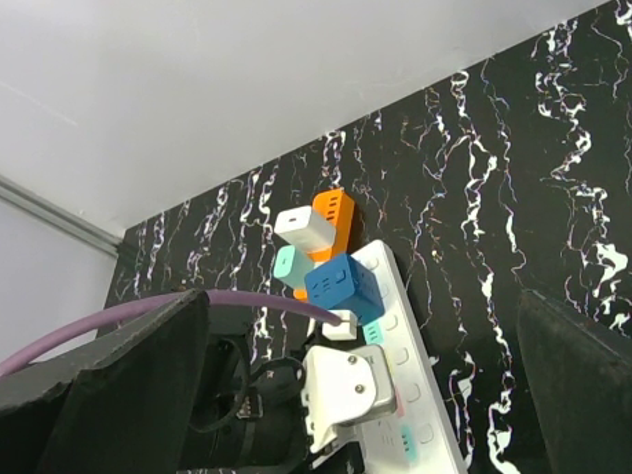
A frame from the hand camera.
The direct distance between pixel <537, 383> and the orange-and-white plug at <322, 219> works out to 55.5 cm.
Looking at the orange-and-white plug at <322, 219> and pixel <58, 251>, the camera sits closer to the orange-and-white plug at <322, 219>.
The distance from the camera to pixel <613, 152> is 54.3 cm.
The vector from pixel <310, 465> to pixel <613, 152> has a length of 43.7 cm.
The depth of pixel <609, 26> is 62.5 cm.
